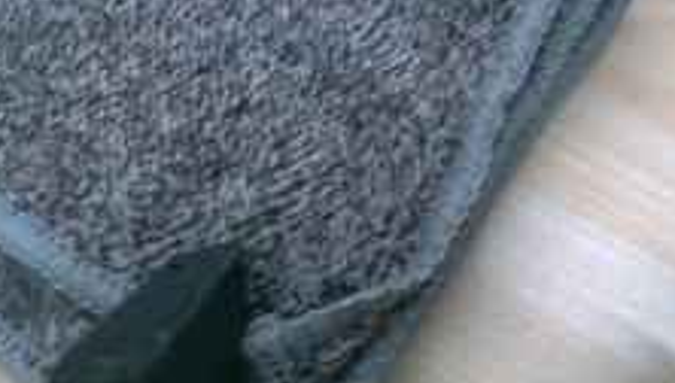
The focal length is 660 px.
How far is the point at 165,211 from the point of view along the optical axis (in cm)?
9.5

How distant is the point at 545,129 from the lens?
129mm

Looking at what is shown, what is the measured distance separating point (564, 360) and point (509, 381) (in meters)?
0.010

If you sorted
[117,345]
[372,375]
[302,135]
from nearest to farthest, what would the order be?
[117,345] < [372,375] < [302,135]

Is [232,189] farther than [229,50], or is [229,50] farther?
[229,50]

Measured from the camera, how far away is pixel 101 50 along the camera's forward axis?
0.406ft

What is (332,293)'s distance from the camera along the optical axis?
88 millimetres

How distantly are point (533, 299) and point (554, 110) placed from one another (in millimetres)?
41

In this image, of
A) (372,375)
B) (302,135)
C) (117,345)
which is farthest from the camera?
(302,135)

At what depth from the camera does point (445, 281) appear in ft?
0.374

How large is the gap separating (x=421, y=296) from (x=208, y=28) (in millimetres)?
63

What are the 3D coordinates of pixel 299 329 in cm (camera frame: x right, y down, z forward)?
(-0.5, 1.7, 8.4)

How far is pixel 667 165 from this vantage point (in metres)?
0.122

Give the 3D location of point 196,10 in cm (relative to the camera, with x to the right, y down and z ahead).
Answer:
(-2.5, -3.2, 12.5)

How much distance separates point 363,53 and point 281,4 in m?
0.019

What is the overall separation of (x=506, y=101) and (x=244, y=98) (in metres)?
0.045

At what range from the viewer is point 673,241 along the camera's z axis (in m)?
0.113

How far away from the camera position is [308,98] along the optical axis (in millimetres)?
114

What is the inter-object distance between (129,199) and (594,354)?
0.077 meters

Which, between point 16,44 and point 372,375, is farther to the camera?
point 16,44

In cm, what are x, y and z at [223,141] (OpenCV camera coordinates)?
(-1.8, -0.8, 11.2)

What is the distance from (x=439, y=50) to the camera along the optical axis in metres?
0.115

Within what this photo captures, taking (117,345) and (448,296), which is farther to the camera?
(448,296)
